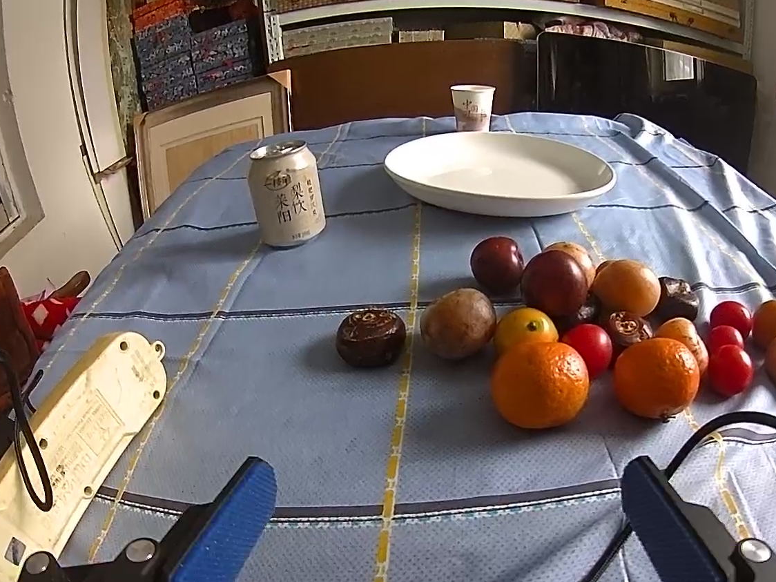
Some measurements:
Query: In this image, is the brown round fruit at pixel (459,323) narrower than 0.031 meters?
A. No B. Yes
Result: A
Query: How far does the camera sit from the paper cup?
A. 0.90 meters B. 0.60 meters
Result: B
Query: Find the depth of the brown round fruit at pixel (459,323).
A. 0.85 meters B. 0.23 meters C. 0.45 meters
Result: B
